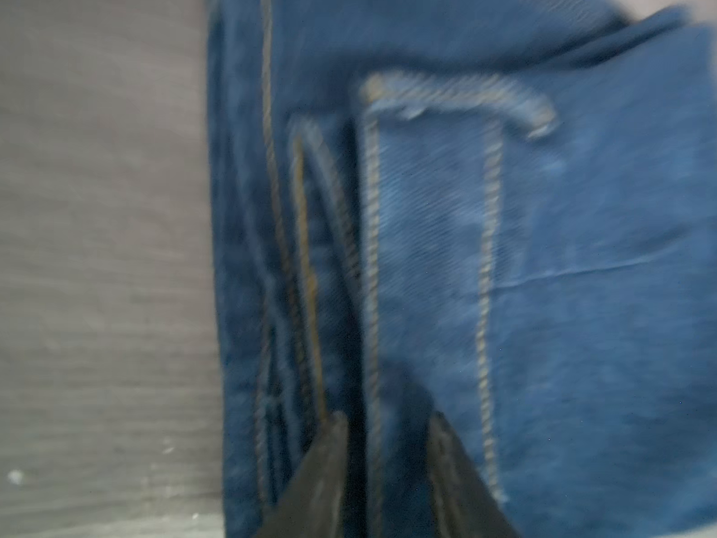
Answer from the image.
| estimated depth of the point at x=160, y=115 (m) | 0.103 |
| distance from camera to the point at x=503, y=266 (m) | 0.098 |
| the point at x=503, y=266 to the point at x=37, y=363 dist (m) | 0.142 |
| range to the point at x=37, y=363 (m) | 0.096 |
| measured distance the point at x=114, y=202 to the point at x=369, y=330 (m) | 0.087 |
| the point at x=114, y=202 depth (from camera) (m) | 0.101 |
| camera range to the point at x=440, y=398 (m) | 0.094 |
